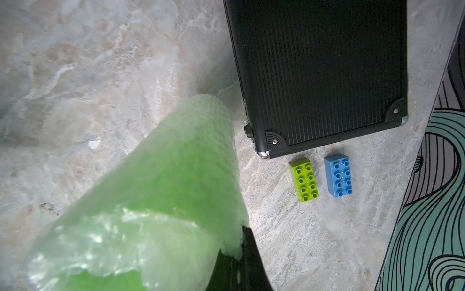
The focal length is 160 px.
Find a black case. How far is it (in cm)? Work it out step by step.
Location: (317, 70)
Opposite edges: (239, 79), (407, 77)
Size in the image = sqrt((407 - 239)**2 + (79 - 77)**2) = 168 px
Actual size ~ 21.2 cm
Distance from the camera = focal length * actual size / size in the image = 160 * 21.2 / 168 = 20.2 cm
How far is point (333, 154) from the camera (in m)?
0.292
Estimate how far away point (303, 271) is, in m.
0.340
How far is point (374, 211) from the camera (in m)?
0.321
